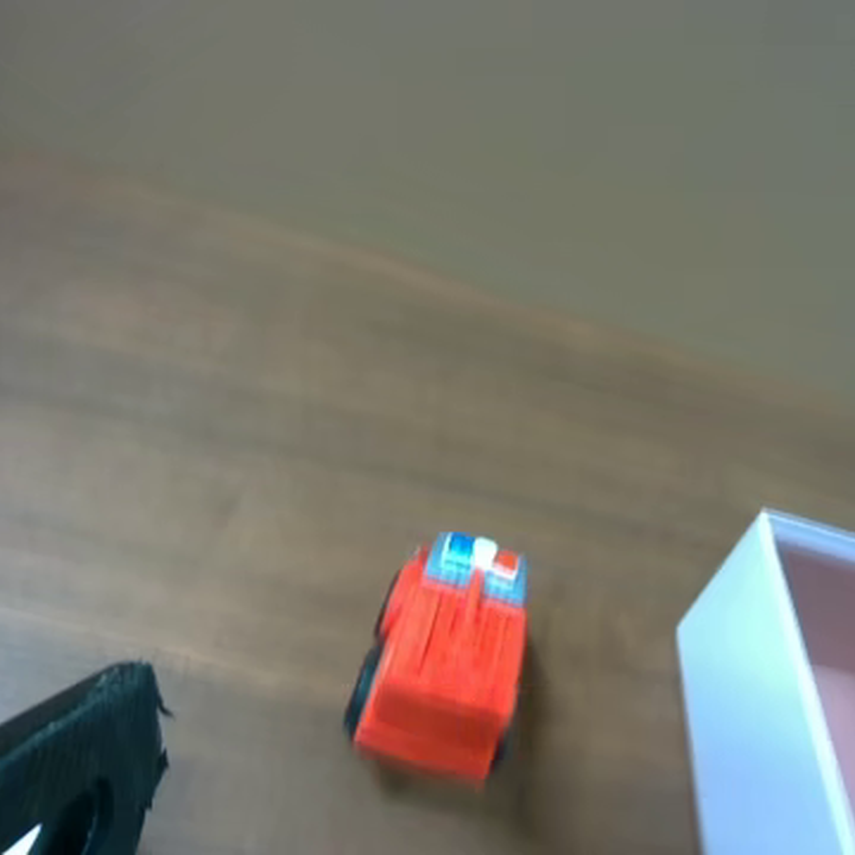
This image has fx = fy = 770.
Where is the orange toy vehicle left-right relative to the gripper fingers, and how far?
Left 3.4 cm.
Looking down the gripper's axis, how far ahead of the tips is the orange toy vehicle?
12.6 cm.
